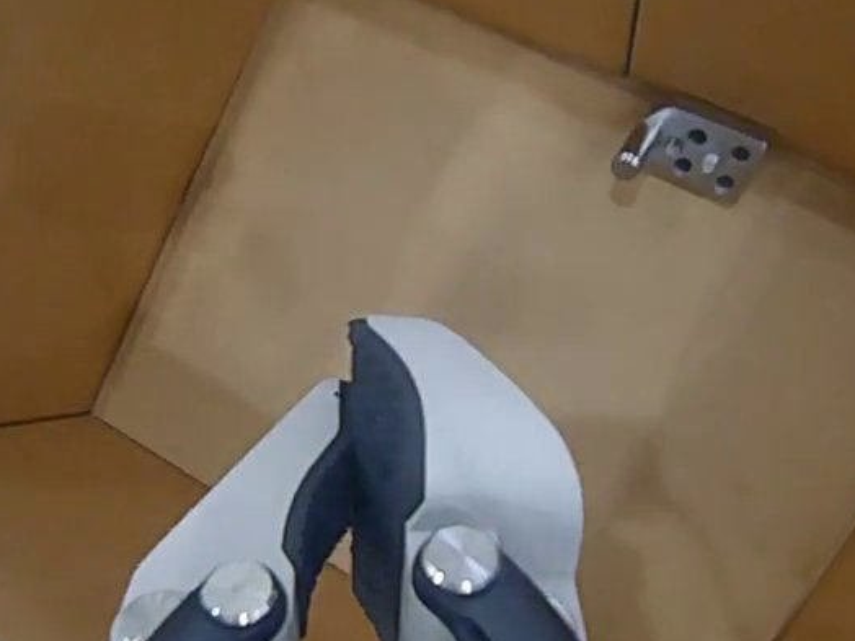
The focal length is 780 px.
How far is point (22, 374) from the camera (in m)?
0.30
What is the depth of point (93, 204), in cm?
29.4
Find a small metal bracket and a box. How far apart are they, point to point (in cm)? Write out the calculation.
Small metal bracket: at (695, 150), depth ~ 26.9 cm
Box: at (90, 43), depth ~ 25.3 cm
Gap in the image plane ~ 20.8 cm
Depth gap = 26.9 - 25.3 = 1.6 cm
Total distance = sqrt(gap in the image plane**2 + depth gap**2) = sqrt(20.8**2 + 1.6**2) = 20.9 cm
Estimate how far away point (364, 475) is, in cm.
11.4
